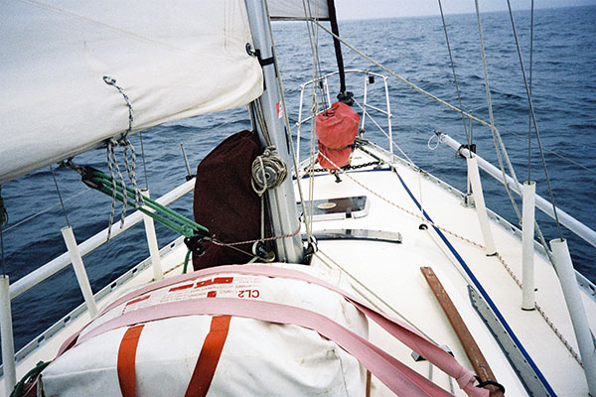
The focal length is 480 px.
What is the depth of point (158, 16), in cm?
142.5
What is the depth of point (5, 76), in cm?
111.9
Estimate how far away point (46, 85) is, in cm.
115.8
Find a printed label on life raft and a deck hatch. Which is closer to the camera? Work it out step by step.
Printed label on life raft: pixel (200, 291), depth ≈ 149.2 cm
Deck hatch: pixel (337, 208), depth ≈ 345.2 cm
Comparison: 149.2 < 345.2
Answer: printed label on life raft
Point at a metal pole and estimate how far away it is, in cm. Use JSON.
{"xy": [527, 245], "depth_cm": 218.0}
